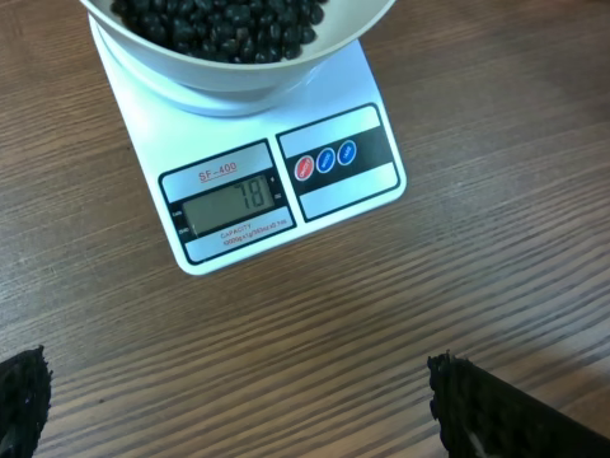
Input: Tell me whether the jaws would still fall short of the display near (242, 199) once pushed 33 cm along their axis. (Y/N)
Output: N
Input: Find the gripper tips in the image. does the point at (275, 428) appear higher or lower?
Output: lower
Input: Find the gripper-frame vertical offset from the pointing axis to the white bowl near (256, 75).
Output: 5.4 cm up
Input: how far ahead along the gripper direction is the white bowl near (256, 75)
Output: 11.1 cm
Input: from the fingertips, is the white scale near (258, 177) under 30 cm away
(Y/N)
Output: Y
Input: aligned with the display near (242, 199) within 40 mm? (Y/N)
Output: Y
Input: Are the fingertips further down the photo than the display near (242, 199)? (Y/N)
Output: Y
